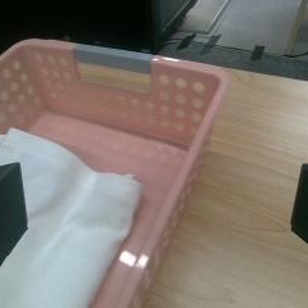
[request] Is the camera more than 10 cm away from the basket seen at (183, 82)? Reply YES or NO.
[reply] YES
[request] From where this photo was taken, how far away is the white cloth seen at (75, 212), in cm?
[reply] about 21.9 cm
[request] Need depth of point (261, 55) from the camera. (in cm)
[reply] about 146.9 cm
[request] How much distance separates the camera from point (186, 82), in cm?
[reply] about 22.4 cm
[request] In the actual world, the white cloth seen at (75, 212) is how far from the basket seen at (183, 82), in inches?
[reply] about 5.3 in
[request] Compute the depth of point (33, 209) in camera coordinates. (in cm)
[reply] about 20.3 cm
